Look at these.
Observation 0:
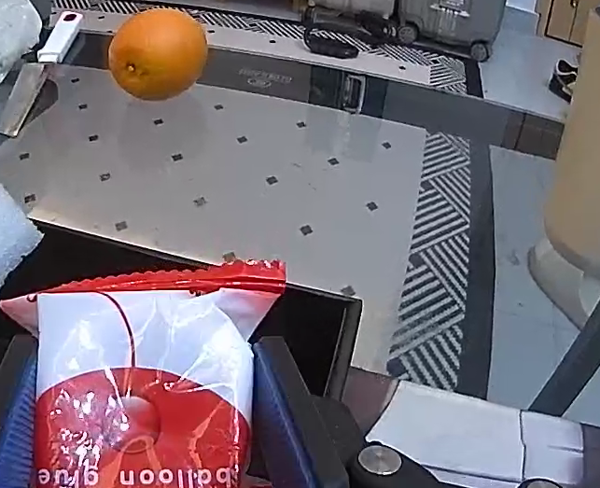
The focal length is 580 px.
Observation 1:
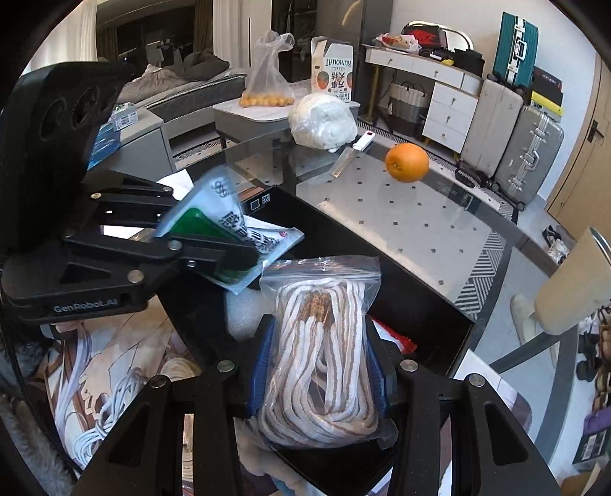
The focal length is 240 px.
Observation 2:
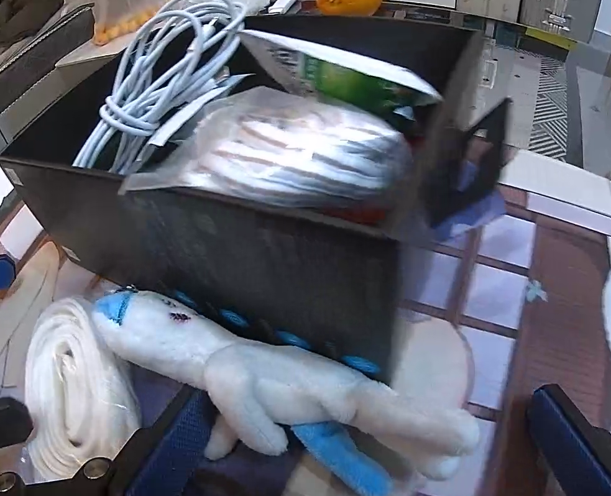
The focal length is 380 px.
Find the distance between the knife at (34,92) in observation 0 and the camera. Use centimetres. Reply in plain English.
The knife at (34,92) in observation 0 is at a depth of 37.7 cm.

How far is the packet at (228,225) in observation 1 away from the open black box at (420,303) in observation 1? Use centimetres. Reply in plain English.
The packet at (228,225) in observation 1 and the open black box at (420,303) in observation 1 are 12.2 cm apart.

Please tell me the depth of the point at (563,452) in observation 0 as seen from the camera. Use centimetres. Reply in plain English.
The point at (563,452) in observation 0 sits 20.8 cm from the camera.

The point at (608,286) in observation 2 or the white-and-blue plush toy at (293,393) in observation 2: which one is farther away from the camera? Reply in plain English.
Comparing how far the point at (608,286) in observation 2 and the white-and-blue plush toy at (293,393) in observation 2 are from the camera, the farther is the point at (608,286) in observation 2.

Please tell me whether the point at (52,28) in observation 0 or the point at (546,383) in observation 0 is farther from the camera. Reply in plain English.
Of the point at (52,28) in observation 0 and the point at (546,383) in observation 0, the one sitting further away is the point at (52,28) in observation 0.

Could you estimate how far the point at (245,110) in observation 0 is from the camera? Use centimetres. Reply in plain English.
The depth of the point at (245,110) in observation 0 is 38.8 cm.

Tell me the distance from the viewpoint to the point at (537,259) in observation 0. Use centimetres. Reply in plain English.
In camera coordinates, the point at (537,259) in observation 0 has a depth of 30.0 cm.

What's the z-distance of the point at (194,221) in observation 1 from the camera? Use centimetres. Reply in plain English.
From the look of it, the point at (194,221) in observation 1 is 11.2 cm from the camera.

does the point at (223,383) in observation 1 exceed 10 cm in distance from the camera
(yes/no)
no

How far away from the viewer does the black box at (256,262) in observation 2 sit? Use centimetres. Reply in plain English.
The range from the camera to the black box at (256,262) in observation 2 is 8.1 cm.

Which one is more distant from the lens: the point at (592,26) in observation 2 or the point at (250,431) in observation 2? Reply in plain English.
Between the point at (250,431) in observation 2 and the point at (592,26) in observation 2, the one that lies farther from the camera is the point at (592,26) in observation 2.

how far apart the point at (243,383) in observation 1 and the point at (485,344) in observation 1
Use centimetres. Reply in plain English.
A straight line from the point at (243,383) in observation 1 to the point at (485,344) in observation 1 would be 22.0 cm long.

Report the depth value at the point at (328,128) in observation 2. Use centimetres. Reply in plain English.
From the look of it, the point at (328,128) in observation 2 is 8.6 cm from the camera.

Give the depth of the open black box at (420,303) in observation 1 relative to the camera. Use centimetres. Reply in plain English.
The camera sees the open black box at (420,303) in observation 1 at a depth of 13.5 cm.

